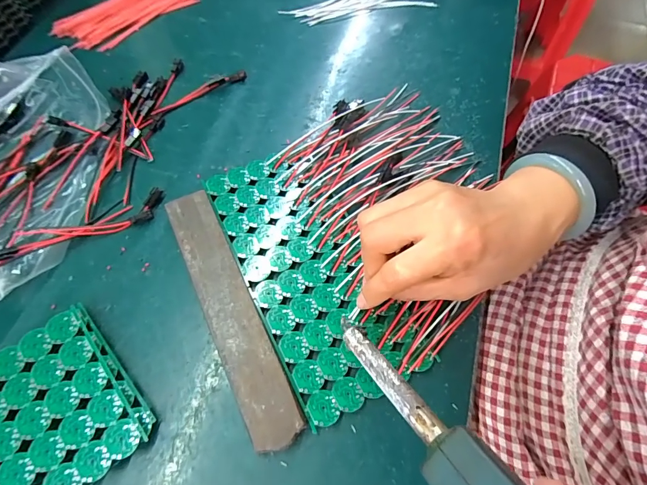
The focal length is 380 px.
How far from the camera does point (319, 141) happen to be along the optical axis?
13.46 inches

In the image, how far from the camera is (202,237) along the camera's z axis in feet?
0.970

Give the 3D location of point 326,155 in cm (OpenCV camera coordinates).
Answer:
(0.2, -7.7, 33.7)

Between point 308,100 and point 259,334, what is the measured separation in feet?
0.799

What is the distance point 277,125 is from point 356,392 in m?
0.254

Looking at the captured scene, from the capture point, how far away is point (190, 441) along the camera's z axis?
243mm

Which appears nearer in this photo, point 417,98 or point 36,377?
point 36,377

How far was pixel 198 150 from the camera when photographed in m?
0.356

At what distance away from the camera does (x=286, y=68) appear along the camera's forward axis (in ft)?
1.331

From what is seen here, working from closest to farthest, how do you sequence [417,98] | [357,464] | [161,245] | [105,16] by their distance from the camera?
[357,464]
[161,245]
[417,98]
[105,16]

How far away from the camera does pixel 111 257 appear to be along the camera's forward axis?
11.95 inches

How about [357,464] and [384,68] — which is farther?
[384,68]

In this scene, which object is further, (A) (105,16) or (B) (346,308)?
(A) (105,16)

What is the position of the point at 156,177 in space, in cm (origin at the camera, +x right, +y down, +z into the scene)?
(-15.1, -5.9, 34.2)

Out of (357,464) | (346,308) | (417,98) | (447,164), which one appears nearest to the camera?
(357,464)

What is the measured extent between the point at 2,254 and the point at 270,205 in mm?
199

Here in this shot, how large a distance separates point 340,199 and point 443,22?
28.4cm

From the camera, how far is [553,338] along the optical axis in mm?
294

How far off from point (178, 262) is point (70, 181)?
13.5cm

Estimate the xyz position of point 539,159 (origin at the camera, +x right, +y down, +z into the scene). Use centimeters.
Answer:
(15.8, -6.1, 27.7)

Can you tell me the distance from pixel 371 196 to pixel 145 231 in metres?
0.190

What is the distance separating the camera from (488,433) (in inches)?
11.89

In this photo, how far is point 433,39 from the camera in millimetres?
431
